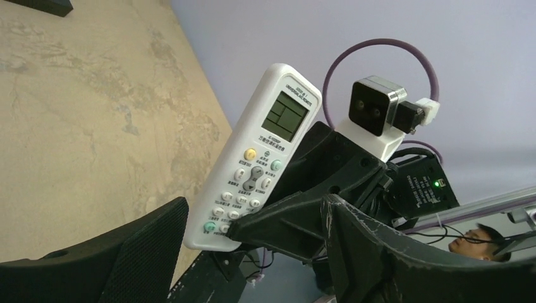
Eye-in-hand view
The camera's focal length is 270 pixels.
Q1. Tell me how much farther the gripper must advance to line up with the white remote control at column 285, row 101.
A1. About 5.5 centimeters, forward only.

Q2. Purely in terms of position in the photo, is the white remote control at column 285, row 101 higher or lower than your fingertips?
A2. In the photo, the white remote control at column 285, row 101 appears higher than the fingertips.

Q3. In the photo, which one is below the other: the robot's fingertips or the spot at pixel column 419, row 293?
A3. In the photo, the spot at pixel column 419, row 293 is below the robot's fingertips.

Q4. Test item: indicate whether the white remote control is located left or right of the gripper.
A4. Right, judging by the image.

